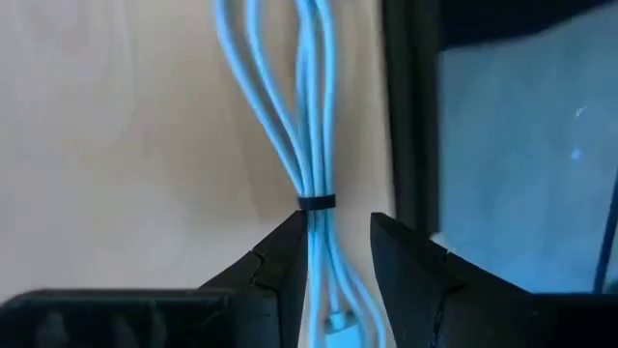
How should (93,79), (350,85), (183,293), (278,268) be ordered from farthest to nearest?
(350,85) > (93,79) > (278,268) > (183,293)

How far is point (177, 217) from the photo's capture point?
0.380 feet

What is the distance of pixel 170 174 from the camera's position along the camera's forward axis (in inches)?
4.34

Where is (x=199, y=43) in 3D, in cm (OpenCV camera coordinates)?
(-3.6, -4.3, 10.0)

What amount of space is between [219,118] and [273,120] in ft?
0.06

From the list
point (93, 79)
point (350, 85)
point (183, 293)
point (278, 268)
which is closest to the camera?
point (183, 293)

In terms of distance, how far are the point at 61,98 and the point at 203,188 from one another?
0.05 m

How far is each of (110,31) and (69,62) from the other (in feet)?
0.05

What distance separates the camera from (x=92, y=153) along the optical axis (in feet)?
0.33

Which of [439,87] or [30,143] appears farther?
[439,87]

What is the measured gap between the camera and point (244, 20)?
10.2 cm

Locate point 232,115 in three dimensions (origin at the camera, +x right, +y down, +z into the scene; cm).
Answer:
(-2.8, -2.2, 11.0)

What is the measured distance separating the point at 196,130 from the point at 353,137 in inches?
2.30

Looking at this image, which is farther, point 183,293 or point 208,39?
point 208,39

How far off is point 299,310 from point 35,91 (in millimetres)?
102

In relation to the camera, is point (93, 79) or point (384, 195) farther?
point (384, 195)

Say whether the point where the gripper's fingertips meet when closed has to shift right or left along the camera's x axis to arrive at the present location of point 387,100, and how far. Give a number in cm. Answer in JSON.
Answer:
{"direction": "right", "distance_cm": 1.9}

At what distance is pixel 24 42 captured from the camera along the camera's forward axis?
8.9cm

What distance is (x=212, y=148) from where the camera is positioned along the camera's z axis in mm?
112

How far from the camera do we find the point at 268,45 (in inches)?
4.19

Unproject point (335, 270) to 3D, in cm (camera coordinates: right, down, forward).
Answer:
(1.0, 3.9, 13.3)

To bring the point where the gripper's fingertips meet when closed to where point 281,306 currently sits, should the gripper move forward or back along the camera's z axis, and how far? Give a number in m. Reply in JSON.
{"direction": "back", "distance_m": 0.048}

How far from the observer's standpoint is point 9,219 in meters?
0.10

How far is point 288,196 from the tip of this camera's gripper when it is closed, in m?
0.03

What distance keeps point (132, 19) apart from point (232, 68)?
3.2 cm

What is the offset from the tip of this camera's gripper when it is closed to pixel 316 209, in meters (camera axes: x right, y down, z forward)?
(-0.008, -0.007, 0.013)

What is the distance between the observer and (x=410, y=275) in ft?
0.24
